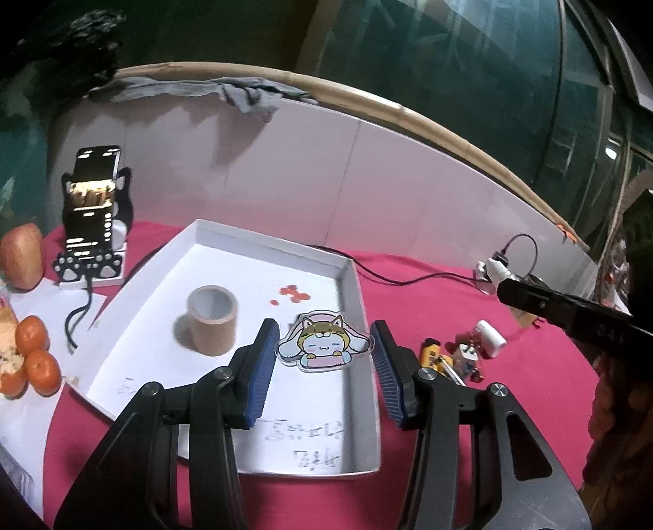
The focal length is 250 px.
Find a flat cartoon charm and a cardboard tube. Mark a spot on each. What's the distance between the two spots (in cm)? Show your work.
Flat cartoon charm: at (323, 346), depth ≈ 10.7 cm
Cardboard tube: at (212, 326), depth ≈ 19.3 cm
Offset in the image plane ≈ 9.4 cm
Depth offset = 19.3 - 10.7 = 8.6 cm
Straight-line distance = √(offset in the image plane² + depth offset²) = √(9.4² + 8.6²) = 12.7 cm
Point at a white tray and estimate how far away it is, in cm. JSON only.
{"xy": [355, 281], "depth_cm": 33.6}
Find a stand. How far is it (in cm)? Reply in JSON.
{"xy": [124, 204], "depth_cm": 26.4}
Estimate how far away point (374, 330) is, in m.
0.113
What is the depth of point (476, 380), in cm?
26.7
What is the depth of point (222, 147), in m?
0.339
